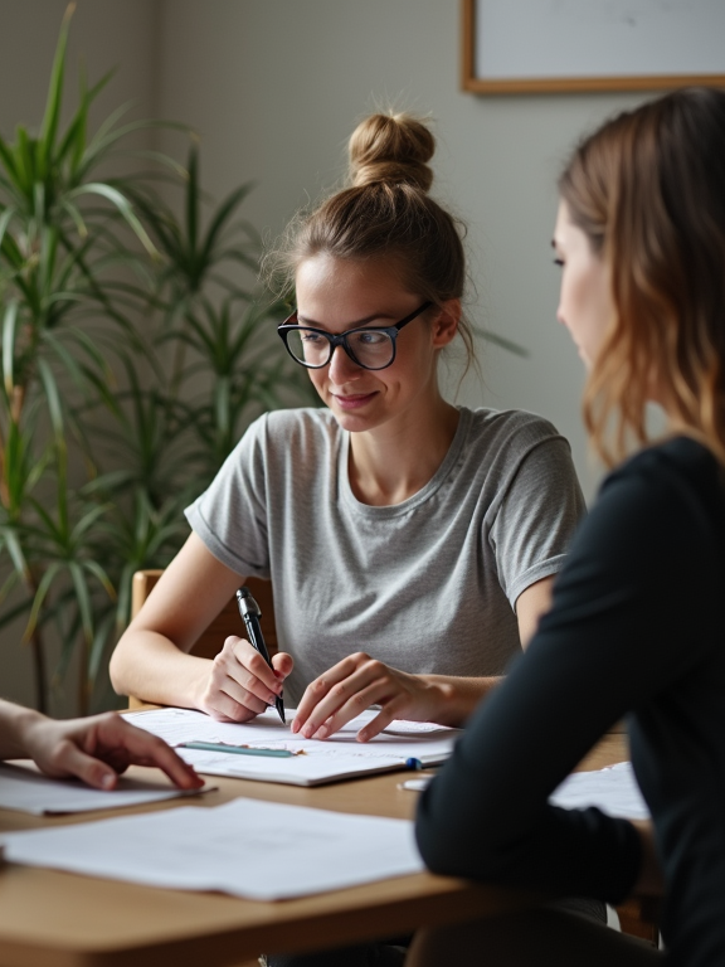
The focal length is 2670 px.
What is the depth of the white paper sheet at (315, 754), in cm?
248.3
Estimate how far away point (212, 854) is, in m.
2.129
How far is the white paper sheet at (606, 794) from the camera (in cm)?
232.5
